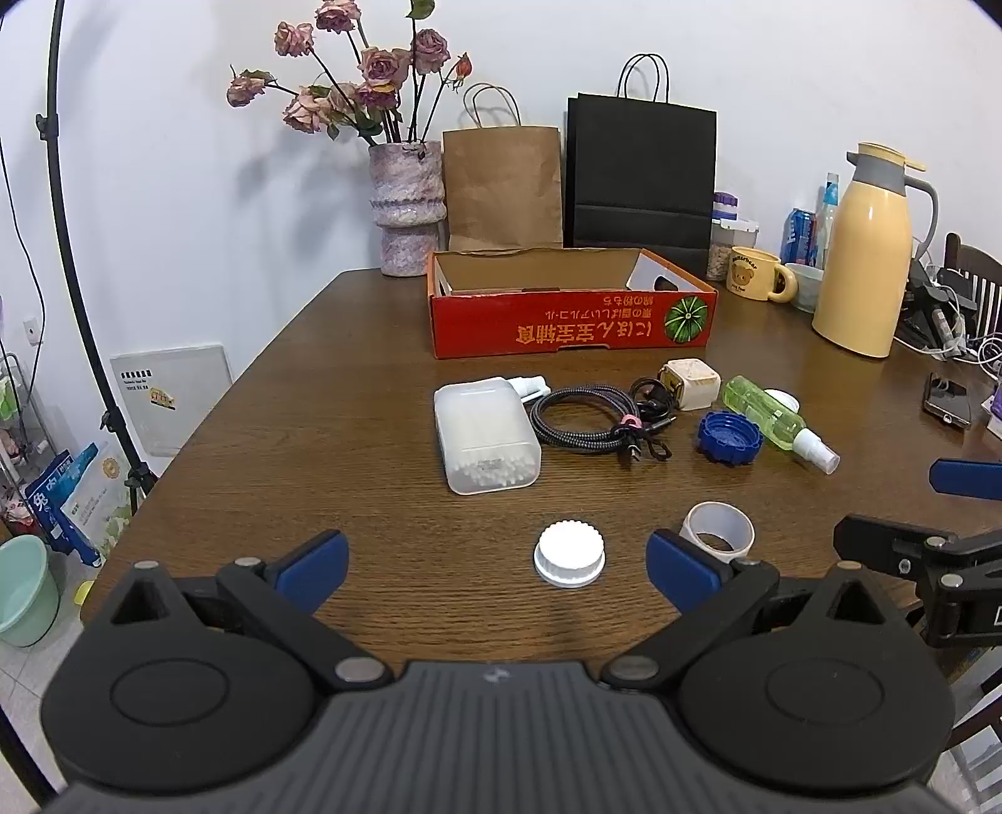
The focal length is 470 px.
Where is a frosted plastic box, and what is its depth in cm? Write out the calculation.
Location: (488, 444)
Endpoints: (439, 443), (531, 428)
Apparent size = sqrt((531 - 439)**2 + (443 - 428)**2) = 93 px
True size ~ 6.4 cm
Depth = focal length * true size / apparent size = 470 * 6.4 / 93 = 32.3 cm
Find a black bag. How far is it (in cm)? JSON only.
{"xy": [642, 162], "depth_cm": 68.0}
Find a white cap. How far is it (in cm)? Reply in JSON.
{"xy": [808, 444], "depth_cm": 32.0}
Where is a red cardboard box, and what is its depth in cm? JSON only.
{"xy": [520, 300], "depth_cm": 46.5}
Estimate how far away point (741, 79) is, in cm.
65.9
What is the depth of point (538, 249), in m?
0.661
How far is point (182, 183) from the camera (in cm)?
75.2
